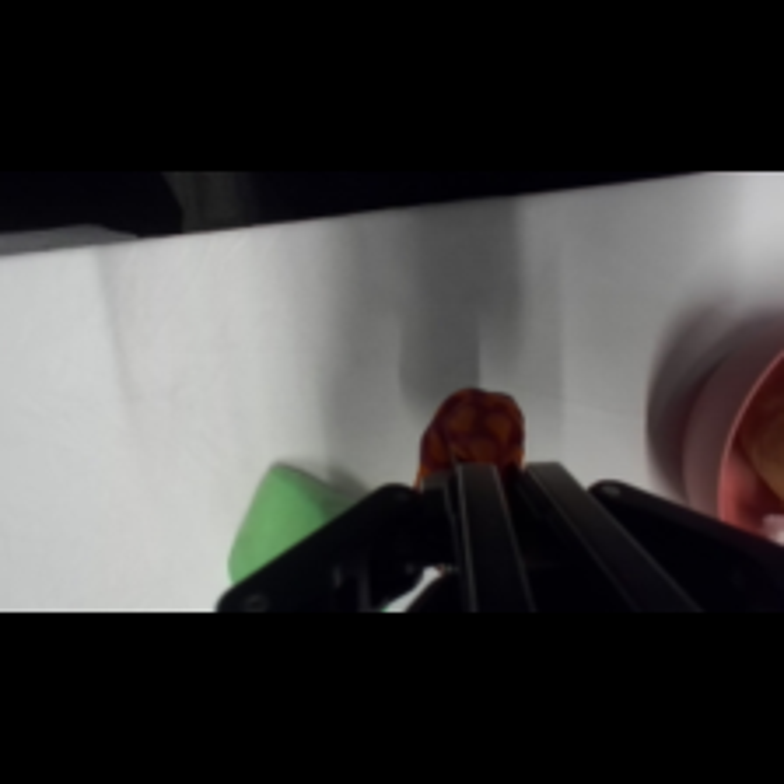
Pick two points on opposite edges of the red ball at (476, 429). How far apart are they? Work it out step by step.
Physical span: about 3.7 cm
Edge pixels: (420, 441), (523, 420)
Apparent span = sqrt((523 - 420)^2 + (441 - 420)^2) = 105 px
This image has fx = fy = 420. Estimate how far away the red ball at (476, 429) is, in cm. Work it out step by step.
Distance from the camera = focal length * physical span / apparent span = 420 * 3.7 / 105 = 14.8 cm
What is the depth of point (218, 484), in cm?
25.5
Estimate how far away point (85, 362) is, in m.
0.24
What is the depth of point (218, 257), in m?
0.23
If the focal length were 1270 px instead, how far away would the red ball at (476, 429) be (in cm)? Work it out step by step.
Distance from the camera = focal length * physical span / apparent span = 1270 * 3.7 / 105 = 44.8 cm
